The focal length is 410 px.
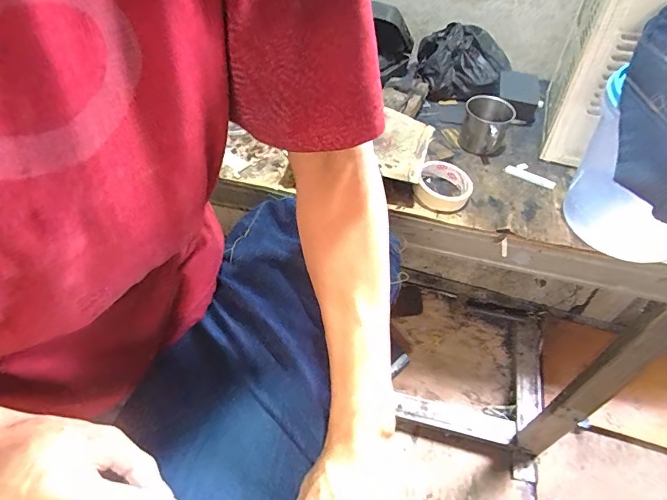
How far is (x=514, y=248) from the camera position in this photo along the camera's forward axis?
61.9 centimetres

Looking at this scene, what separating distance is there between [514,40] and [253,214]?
791mm

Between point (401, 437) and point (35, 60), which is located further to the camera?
point (401, 437)

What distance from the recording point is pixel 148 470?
308mm

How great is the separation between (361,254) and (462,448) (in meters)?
1.069

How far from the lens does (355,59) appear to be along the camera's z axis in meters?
0.270

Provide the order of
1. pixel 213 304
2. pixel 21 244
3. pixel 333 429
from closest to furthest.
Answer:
pixel 21 244, pixel 333 429, pixel 213 304

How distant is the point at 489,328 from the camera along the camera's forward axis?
4.570 feet

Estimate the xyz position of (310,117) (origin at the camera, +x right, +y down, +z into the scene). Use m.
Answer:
(-0.016, -0.096, 0.301)

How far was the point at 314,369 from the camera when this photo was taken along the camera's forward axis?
41.6 cm

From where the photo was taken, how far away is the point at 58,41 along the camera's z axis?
181 mm

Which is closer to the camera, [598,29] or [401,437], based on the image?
[598,29]

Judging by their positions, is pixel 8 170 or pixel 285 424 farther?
pixel 285 424

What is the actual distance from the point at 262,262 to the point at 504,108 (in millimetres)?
507

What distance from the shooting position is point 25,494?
0.253 m

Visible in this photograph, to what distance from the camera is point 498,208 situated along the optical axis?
25.08 inches

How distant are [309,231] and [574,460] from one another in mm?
1235

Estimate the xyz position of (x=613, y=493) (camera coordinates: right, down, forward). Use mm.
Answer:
(774, 673, 1099)

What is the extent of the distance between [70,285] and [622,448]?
146.4 cm

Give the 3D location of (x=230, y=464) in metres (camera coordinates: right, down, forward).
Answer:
(-0.089, 0.186, 0.362)

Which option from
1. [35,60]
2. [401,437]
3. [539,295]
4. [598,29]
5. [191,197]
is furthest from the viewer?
[539,295]

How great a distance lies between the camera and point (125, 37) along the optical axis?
0.663 ft

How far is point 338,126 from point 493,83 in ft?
2.123
